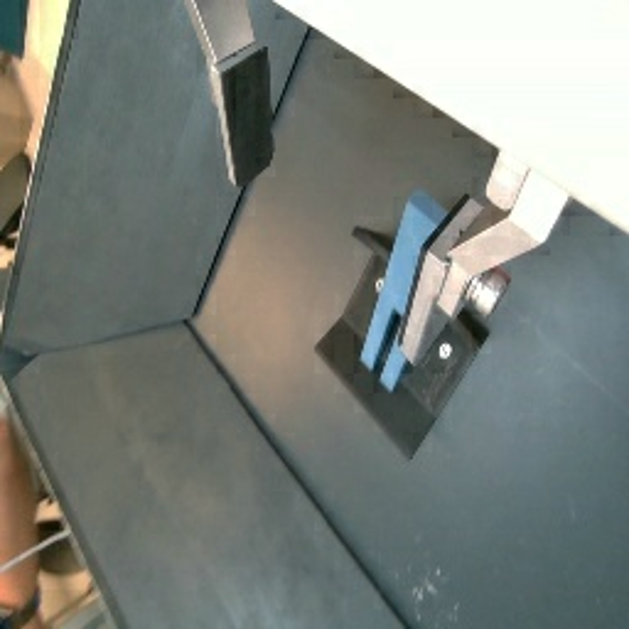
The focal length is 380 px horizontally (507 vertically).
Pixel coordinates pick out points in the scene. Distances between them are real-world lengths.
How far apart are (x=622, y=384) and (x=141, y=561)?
1.516ft

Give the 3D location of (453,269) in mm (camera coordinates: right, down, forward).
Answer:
(41, -10, 108)

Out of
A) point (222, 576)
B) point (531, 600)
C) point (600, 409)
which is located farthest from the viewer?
point (222, 576)

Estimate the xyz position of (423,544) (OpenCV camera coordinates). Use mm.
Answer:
(115, 171, 377)

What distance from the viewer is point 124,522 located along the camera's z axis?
0.42 metres

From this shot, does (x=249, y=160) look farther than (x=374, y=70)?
No

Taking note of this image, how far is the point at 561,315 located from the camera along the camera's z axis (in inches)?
12.24

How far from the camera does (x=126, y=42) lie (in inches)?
15.24

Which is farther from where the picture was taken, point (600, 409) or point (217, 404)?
point (217, 404)

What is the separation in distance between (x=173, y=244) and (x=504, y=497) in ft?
1.35

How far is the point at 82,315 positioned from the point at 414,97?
0.44 m

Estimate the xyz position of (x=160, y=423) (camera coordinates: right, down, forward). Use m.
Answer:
(-0.178, 0.100, 0.463)

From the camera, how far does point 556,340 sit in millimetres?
313

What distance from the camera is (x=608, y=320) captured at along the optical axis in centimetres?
29.6

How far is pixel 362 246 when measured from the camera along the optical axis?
393mm

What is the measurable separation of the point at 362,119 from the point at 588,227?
8.29 inches

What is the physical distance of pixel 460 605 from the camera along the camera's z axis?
0.36 m

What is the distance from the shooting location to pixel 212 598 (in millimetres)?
391

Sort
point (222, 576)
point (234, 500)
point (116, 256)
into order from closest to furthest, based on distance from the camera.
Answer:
point (222, 576) → point (234, 500) → point (116, 256)

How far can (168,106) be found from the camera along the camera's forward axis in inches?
16.30

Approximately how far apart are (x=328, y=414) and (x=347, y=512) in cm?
8.3

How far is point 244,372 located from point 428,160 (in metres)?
0.28

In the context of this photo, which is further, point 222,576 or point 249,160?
point 222,576
